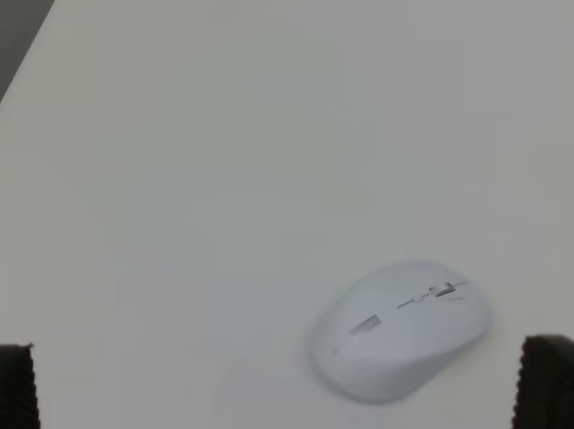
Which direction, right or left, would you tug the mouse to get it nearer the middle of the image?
left

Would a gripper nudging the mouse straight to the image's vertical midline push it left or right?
left

